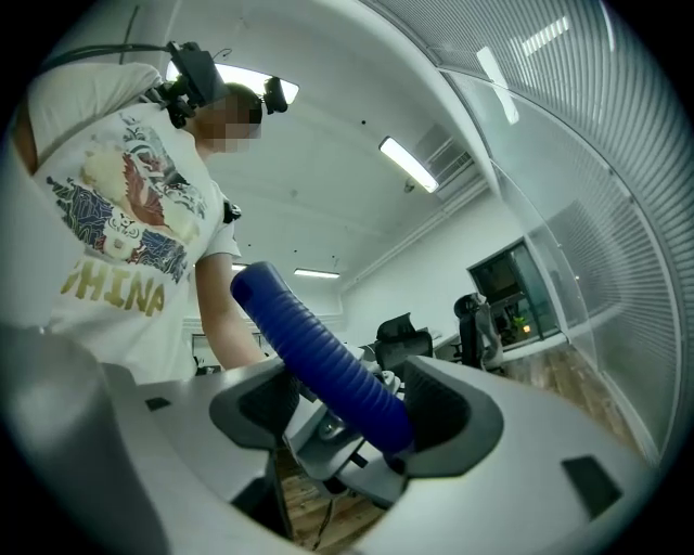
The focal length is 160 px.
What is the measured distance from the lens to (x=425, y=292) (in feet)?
11.345

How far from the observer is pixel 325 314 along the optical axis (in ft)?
17.497

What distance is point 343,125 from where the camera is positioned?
1890 mm

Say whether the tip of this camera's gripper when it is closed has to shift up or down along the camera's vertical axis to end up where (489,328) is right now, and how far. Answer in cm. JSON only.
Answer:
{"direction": "down", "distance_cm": 64.2}

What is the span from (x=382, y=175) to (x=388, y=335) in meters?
2.841

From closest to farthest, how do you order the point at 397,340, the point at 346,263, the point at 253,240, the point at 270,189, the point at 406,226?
the point at 397,340
the point at 270,189
the point at 253,240
the point at 406,226
the point at 346,263

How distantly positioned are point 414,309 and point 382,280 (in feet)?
4.087

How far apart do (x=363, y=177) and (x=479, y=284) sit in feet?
9.935

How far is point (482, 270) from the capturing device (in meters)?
2.663

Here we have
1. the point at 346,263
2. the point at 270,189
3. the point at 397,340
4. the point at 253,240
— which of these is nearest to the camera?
the point at 397,340

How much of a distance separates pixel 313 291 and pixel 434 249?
3899 millimetres

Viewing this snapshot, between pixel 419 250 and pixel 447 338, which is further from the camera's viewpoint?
pixel 419 250

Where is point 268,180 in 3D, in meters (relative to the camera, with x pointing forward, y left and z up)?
(2.360, 1.390, 1.617)

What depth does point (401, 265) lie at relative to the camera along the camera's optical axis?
400.5cm

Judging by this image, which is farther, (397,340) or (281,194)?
(281,194)

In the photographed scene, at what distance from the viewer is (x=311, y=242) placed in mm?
3953

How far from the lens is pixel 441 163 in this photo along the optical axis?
2.441 metres

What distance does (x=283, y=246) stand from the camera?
3.823 m

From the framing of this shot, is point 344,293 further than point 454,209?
Yes

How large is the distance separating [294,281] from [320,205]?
9.599 feet

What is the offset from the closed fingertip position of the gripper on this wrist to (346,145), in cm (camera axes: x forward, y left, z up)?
(207.5, 5.7, 211.8)

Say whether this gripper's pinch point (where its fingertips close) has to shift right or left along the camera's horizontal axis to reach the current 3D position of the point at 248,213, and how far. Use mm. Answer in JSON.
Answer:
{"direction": "left", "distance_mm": 1976}

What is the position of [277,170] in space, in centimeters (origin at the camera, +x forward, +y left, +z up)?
(226.9, 120.4, 172.6)

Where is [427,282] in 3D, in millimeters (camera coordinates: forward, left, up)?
(3431, -1723, -148)

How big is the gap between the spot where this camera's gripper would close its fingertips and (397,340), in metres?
1.188

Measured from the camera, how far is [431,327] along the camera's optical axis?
10.721 feet

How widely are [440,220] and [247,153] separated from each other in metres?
3.750
